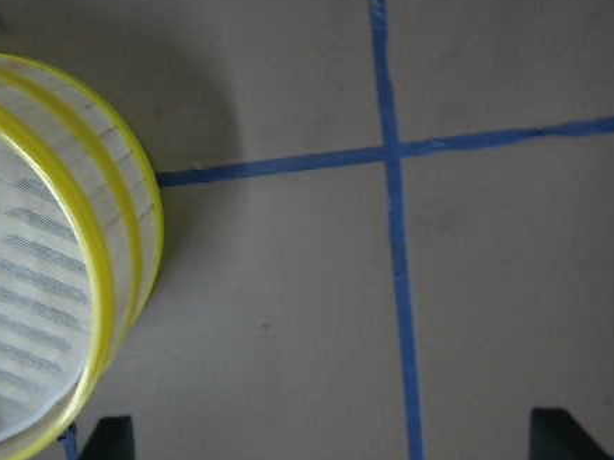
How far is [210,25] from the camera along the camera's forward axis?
392 mm

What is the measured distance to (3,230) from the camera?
341mm

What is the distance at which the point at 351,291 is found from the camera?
0.442 metres

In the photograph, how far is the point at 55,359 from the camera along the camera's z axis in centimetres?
35.4

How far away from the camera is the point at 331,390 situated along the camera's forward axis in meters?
0.465

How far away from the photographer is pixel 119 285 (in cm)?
33.3

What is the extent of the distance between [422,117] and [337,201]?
0.248 ft

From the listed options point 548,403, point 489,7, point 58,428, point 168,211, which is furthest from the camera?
point 548,403

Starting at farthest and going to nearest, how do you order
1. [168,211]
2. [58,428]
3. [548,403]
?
1. [548,403]
2. [168,211]
3. [58,428]

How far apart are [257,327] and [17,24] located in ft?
0.821

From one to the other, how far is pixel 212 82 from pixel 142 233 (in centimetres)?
10.4

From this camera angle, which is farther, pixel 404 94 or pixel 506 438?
pixel 506 438

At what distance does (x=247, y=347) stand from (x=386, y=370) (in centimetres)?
9.7

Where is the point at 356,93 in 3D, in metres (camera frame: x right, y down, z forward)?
(0.031, -0.085, 0.403)

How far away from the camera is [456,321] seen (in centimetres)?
44.7

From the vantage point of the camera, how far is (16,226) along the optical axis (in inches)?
13.36

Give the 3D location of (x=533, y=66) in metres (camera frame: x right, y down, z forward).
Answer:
(0.136, -0.099, 0.395)

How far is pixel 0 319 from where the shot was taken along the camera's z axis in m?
0.352

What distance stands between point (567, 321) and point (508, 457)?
110mm

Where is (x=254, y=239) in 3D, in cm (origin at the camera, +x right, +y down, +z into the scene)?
(-3.5, 0.6, 43.3)

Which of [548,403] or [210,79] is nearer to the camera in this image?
[210,79]

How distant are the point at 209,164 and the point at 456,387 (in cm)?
22.9
